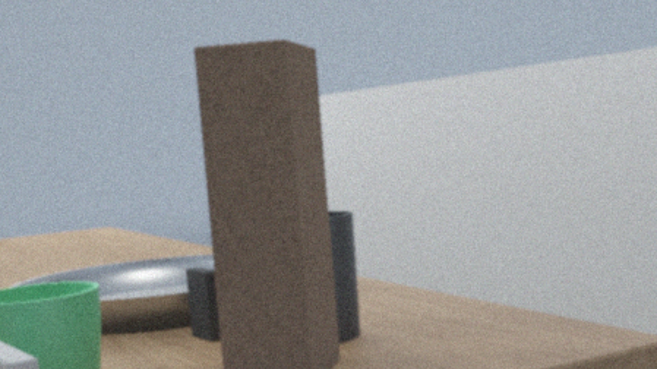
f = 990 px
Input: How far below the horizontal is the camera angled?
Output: about 3°
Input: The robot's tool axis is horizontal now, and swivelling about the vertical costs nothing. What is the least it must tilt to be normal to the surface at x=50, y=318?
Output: about 2°
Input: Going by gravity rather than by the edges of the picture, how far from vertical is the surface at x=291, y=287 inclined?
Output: about 0°
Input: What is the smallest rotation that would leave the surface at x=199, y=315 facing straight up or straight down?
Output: about 90°
